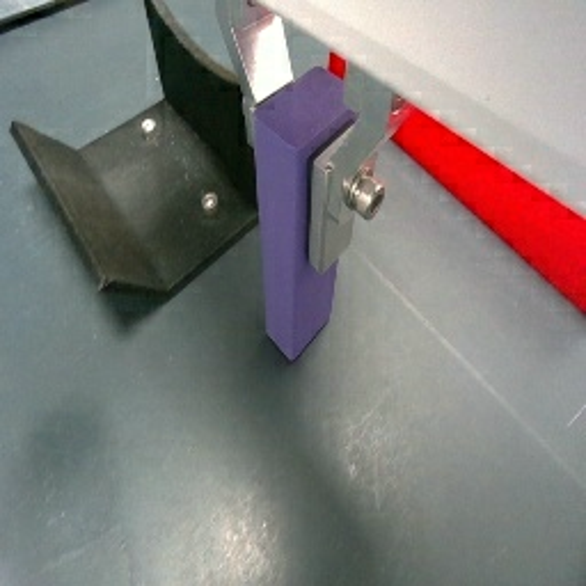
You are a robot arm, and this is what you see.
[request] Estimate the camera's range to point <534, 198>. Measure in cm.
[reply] 20.2 cm
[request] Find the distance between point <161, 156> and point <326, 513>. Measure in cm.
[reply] 19.9 cm
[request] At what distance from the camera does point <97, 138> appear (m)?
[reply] 0.254 m
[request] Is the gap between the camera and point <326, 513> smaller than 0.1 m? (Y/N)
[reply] N
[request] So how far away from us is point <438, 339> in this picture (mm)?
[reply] 197 mm
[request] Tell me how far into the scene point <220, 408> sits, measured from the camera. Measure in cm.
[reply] 17.8 cm
